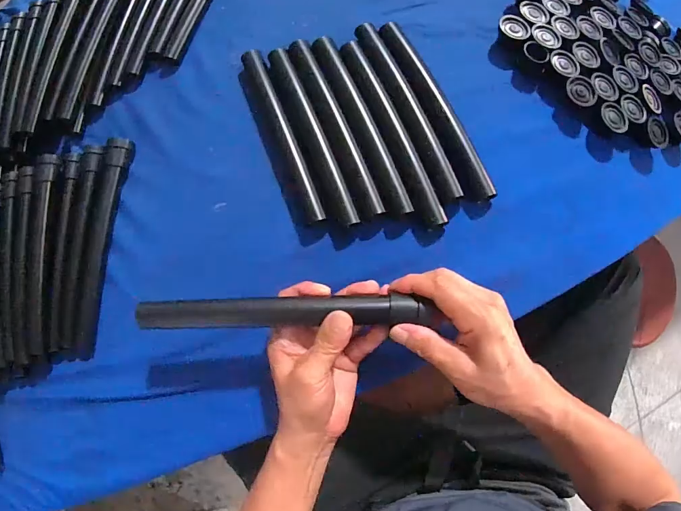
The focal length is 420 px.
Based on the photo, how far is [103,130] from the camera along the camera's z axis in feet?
1.471

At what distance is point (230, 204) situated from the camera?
419 millimetres

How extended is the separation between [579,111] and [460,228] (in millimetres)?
208

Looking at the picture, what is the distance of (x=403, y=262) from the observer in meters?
0.393

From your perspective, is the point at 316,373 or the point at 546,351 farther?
the point at 546,351

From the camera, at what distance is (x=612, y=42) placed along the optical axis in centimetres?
36.1

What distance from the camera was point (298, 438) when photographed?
0.316 metres

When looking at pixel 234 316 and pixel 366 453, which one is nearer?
pixel 234 316

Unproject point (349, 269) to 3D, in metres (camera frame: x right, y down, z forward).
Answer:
(0.009, 0.013, 0.397)

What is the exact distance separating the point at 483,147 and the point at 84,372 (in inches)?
19.78

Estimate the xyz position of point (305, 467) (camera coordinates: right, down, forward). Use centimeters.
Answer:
(-2.7, 17.9, 32.0)

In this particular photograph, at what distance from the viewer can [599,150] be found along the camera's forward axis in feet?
1.255

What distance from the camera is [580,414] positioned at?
29.0cm

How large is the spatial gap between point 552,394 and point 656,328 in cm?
73.3

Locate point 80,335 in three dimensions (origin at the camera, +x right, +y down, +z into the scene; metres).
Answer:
(-0.299, 0.085, 0.405)

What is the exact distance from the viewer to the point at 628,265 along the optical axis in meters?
0.440

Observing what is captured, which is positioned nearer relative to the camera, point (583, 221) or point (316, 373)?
point (316, 373)

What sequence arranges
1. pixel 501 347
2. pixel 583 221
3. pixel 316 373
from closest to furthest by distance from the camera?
pixel 501 347 < pixel 316 373 < pixel 583 221

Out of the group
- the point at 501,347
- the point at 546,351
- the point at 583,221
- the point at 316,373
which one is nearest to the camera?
the point at 501,347

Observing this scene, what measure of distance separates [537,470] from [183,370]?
424 millimetres

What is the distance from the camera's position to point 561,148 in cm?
38.8

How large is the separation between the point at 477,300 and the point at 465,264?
101mm

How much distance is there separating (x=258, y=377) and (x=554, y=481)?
0.377 m
